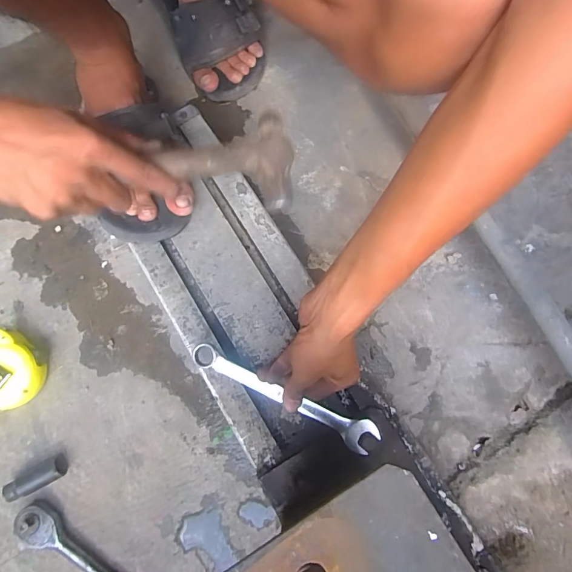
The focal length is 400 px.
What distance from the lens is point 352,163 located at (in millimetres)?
529

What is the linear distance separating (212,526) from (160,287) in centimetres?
26.9

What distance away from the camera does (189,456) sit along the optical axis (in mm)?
452

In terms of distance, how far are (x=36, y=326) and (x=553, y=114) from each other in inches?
21.50

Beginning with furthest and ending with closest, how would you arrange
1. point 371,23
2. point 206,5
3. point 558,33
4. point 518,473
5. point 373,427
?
point 206,5
point 518,473
point 373,427
point 371,23
point 558,33

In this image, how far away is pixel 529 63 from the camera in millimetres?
184

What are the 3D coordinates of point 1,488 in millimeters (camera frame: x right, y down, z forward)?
(-320, 228, 444)

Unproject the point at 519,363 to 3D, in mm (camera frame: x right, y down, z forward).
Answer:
(272, 91, 460)

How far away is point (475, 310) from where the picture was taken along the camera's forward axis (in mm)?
477

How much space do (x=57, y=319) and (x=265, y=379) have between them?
0.944ft

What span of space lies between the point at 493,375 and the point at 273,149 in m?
0.355

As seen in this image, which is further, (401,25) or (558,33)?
(401,25)

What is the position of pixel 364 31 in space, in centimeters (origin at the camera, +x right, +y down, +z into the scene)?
(5.0, -16.2, 25.1)

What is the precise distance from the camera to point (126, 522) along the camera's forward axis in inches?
17.14

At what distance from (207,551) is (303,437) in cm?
16.8

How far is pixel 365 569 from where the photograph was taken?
174 millimetres

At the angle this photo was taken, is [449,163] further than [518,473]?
No

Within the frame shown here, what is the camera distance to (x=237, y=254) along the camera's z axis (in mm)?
450

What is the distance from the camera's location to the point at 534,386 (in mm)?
454

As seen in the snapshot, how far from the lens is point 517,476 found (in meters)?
0.437

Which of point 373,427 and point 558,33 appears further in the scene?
point 373,427

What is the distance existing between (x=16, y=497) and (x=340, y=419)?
0.359m

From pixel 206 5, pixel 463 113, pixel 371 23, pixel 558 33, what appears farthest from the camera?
pixel 206 5
